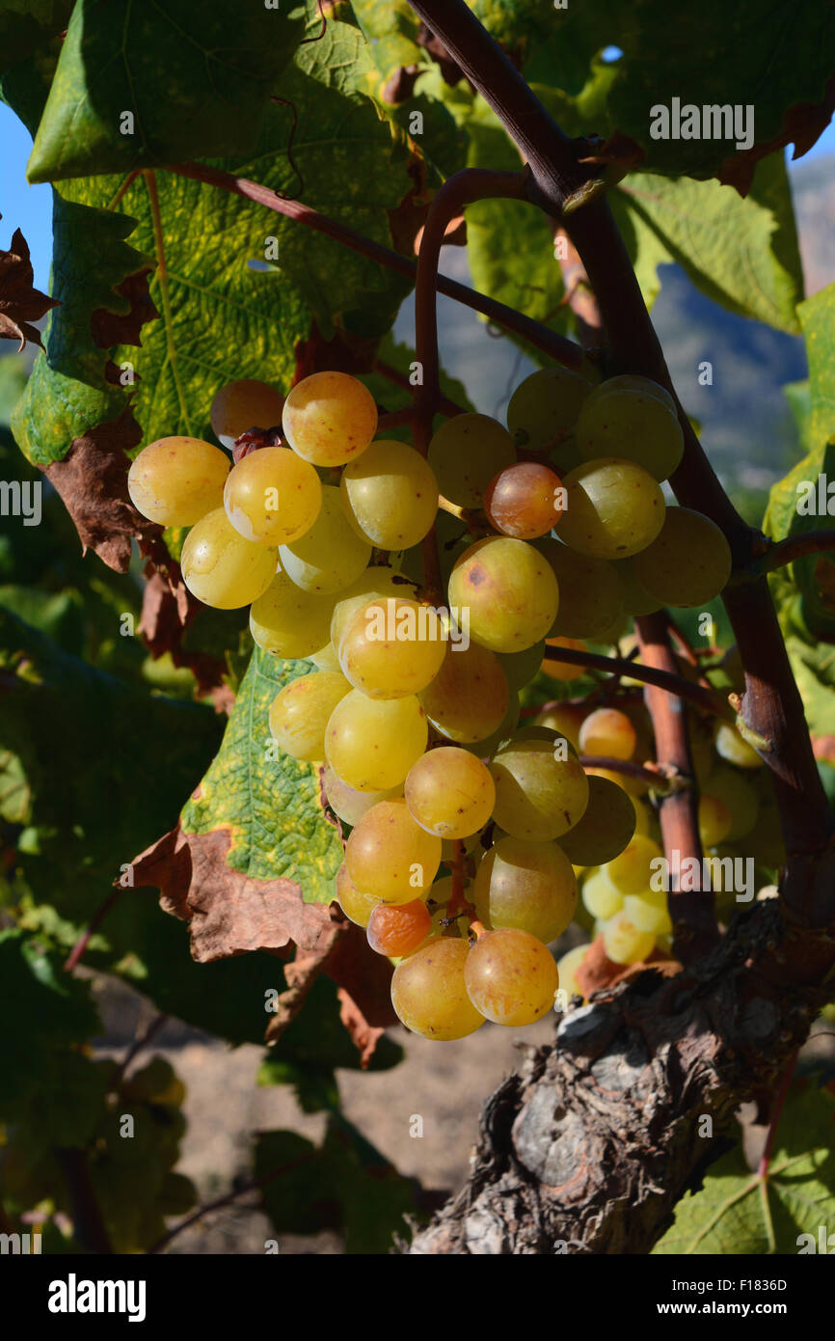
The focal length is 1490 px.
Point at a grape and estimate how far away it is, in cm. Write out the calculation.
Position in the image: (504, 594)
Edges: (476, 542), (531, 645)
Span in pixels = √((531 - 476)² + (645 - 542)²) = 117 px
True span ≈ 2.0 cm
Distance from the camera = focal length · true span / span in pixels = 1490 · 2.0 / 117 = 25.5 cm
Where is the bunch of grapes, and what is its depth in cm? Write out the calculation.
Position in the image: (450, 653)
Edges: (354, 380), (542, 1013)
Span in pixels = √((542 - 354)² + (1013 - 380)²) = 660 px
True span ≈ 11.7 cm
Distance from the camera = focal length · true span / span in pixels = 1490 · 11.7 / 660 = 26.4 cm
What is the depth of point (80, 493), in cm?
31.5
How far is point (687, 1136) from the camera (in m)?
0.339
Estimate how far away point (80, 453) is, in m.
0.312
